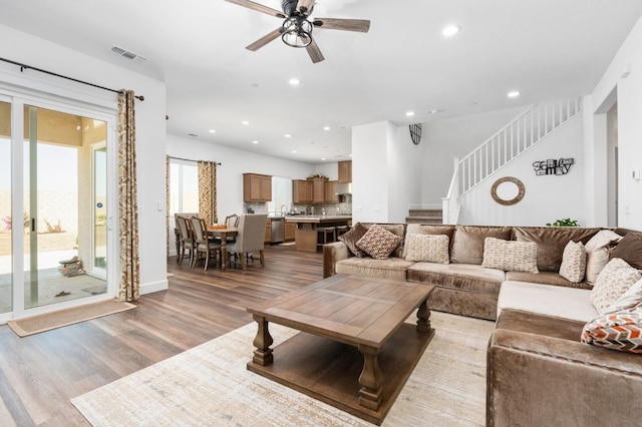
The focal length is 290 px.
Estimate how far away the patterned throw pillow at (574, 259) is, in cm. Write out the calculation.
Opposite edges: (580, 241), (572, 283)
Real size ~ 38.6 cm
Size in the image = sqrt((580 - 572)**2 + (283 - 241)**2) = 43 px
Depth = focal length * real size / size in the image = 290 * 38.6 / 43 = 260.3 cm
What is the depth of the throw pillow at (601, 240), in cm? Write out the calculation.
Opposite edges: (585, 251), (621, 235)
Real size ~ 35.2 cm
Size in the image = sqrt((621 - 585)**2 + (251 - 235)**2) = 39 px
Depth = focal length * real size / size in the image = 290 * 35.2 / 39 = 261.7 cm
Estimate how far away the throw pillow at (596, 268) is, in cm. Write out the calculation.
Opposite edges: (607, 248), (586, 282)
Real size ~ 34.2 cm
Size in the image = sqrt((607 - 586)**2 + (282 - 248)**2) = 40 px
Depth = focal length * real size / size in the image = 290 * 34.2 / 40 = 247.9 cm
